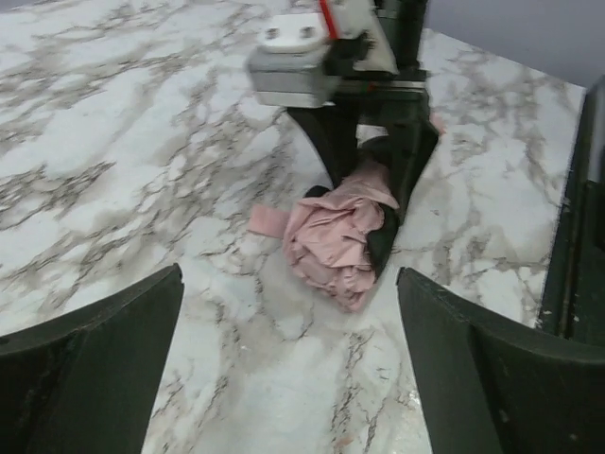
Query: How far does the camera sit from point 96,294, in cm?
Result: 25.4
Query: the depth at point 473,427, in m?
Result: 0.085
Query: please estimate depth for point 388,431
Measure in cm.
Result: 22.4
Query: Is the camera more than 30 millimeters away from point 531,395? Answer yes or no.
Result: Yes.
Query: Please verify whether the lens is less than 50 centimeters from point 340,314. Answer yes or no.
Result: Yes.
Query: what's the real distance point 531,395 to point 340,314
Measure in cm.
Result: 21.0
